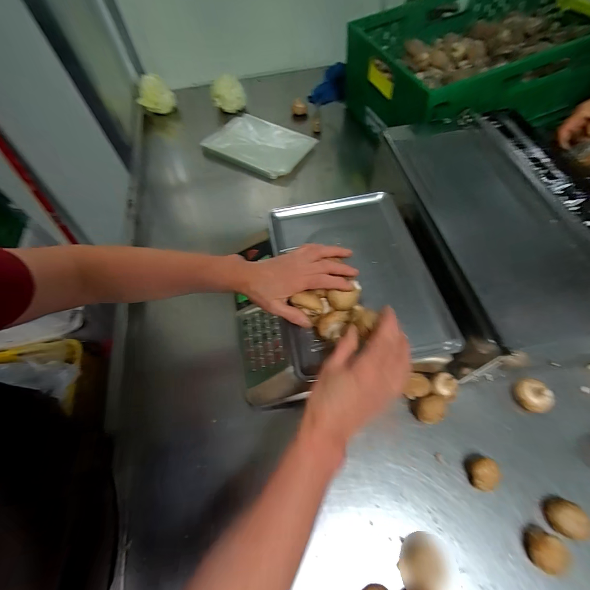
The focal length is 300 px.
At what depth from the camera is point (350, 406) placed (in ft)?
0.985

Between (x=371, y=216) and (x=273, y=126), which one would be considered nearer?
(x=371, y=216)

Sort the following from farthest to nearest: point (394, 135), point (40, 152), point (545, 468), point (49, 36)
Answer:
point (40, 152)
point (49, 36)
point (394, 135)
point (545, 468)

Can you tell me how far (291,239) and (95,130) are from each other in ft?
2.726

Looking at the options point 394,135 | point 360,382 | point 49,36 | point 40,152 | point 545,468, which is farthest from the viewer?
point 40,152

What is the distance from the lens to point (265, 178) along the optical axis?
85.4 centimetres

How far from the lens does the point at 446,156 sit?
59.5 cm

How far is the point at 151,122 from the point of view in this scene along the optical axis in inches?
44.96

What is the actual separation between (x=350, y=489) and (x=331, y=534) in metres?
0.061

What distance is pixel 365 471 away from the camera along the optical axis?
452mm

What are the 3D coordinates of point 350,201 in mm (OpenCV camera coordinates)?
(112, -188, 598)

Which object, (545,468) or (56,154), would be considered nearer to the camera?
(545,468)

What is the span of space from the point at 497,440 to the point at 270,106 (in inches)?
46.29

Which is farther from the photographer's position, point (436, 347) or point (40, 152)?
point (40, 152)

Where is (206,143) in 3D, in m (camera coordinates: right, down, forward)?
(-0.270, -0.462, 0.907)

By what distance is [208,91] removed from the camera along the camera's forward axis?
3.438 ft

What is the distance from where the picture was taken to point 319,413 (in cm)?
30.0

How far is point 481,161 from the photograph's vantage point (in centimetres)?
56.5

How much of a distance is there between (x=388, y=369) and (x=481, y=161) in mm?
488

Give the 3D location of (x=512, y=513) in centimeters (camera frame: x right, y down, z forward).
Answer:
(30.9, 31.1, 42.3)

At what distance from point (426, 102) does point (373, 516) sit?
2.576ft

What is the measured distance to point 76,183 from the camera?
105.8 centimetres

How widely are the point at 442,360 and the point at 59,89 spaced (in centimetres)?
120.0
